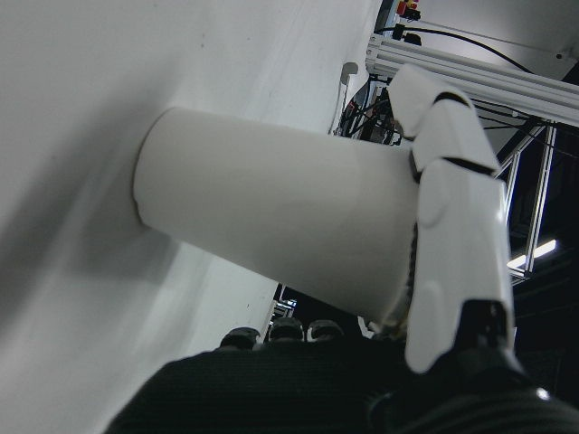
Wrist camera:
closest between point <418, 419> and the cup at <272, 227>: point <418, 419>
estimated depth of point <383, 277> (cm): 13
estimated depth of point <239, 56> (cm): 22
point <398, 223> distance from viewpoint (cm): 13
distance to point <260, 165> minus distance to point <443, 89> (cm): 4
